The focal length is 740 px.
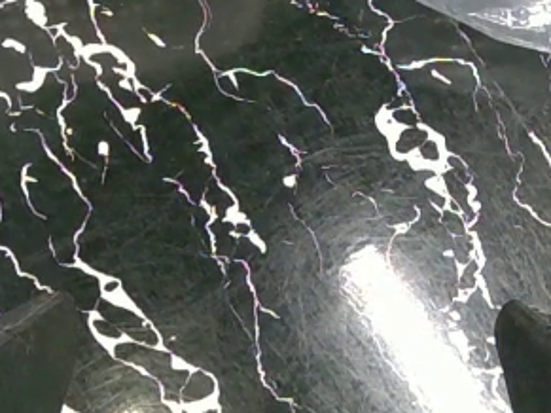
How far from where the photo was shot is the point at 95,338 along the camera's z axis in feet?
1.124

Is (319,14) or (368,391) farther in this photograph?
(319,14)

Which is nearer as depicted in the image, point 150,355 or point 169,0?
point 150,355

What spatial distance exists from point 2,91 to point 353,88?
0.169 m

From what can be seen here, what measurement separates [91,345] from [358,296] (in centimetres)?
12.6

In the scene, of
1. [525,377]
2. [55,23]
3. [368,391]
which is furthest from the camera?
[55,23]

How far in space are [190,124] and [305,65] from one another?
0.208 feet

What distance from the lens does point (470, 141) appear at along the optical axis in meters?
0.358

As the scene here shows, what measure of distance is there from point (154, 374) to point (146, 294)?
1.45 inches

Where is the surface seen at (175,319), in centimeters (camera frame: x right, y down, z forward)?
(-4.6, 5.2, 34.4)

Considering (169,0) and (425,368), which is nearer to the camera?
(425,368)

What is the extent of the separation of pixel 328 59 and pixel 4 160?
0.163 metres

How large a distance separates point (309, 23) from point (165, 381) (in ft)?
0.609

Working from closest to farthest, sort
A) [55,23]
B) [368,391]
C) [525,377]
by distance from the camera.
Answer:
[525,377] < [368,391] < [55,23]

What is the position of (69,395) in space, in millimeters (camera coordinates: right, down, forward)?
(-94, 86, 338)

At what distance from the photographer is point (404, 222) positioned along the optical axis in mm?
352

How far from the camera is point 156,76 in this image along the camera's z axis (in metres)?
0.361

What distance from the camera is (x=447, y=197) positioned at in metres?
0.354

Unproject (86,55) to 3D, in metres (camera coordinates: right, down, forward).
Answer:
(-0.092, -0.073, 0.363)

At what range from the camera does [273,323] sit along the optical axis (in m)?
0.344

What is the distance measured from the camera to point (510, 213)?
0.353 meters

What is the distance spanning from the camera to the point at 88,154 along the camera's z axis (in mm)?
355

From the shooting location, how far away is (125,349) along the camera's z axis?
342 mm
